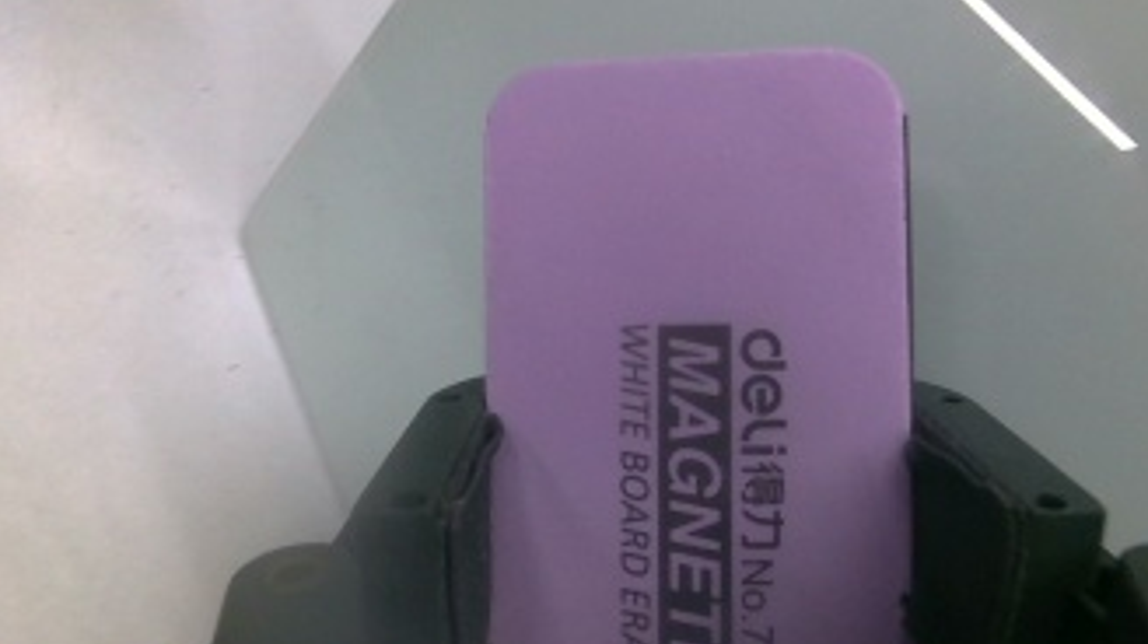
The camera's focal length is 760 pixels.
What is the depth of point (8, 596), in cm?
14.2
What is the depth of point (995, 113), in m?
0.109
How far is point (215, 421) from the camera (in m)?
0.178
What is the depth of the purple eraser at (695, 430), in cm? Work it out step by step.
Physical size ~ 4.5 cm
Edges: (505, 430), (908, 430)
Size in the image = 908 - 505 = 403 px
Distance from the camera = focal length * physical size / size in the image = 760 * 4.5 / 403 = 8.5 cm
